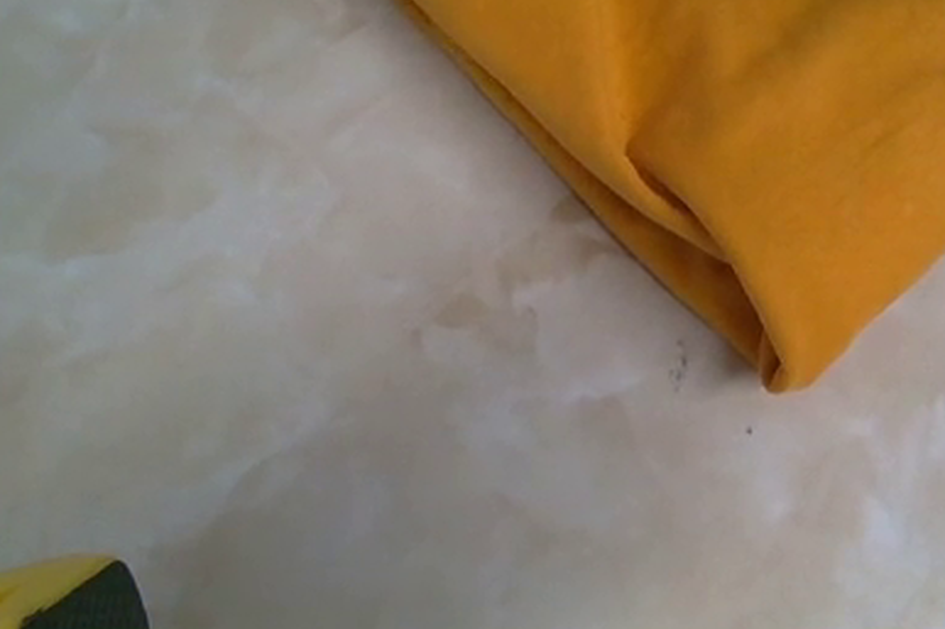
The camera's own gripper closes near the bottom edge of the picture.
Query: What is the Euclidean distance from the gripper fingertips to the orange cloth at (x=789, y=35)? Round it. Don't use digits.
Result: fifteen centimetres
